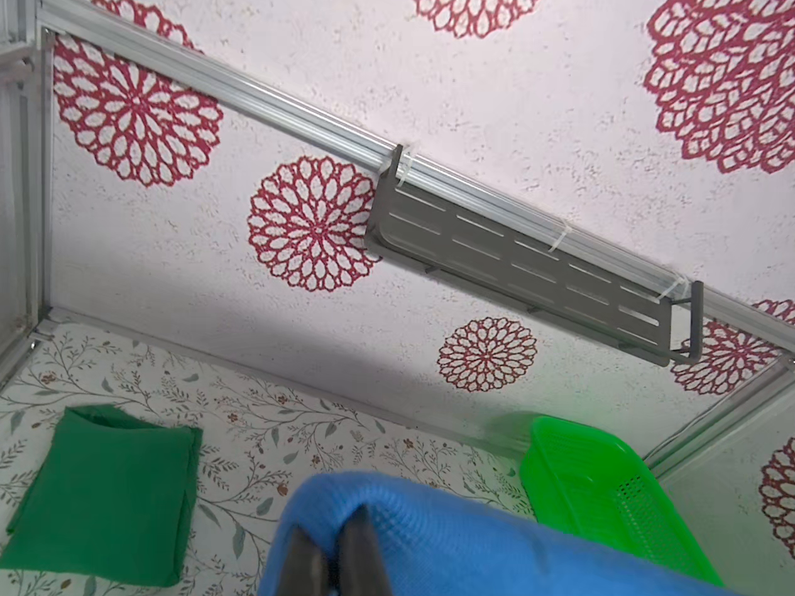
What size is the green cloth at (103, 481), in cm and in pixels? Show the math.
True size ≈ 19.4 cm
Edges: (87, 574), (117, 409)
Size in pixels = √((117 - 87)² + (574 - 409)²) = 168 px
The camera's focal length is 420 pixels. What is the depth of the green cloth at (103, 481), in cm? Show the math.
Depth = focal length · true size / size in pixels = 420 · 19.4 / 168 = 48.5 cm
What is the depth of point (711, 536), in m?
0.76
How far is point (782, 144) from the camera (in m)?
0.52
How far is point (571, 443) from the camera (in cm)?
80.3
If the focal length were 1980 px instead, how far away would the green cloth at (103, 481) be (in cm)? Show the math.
Depth = focal length · true size / size in pixels = 1980 · 19.4 / 168 = 228.6 cm
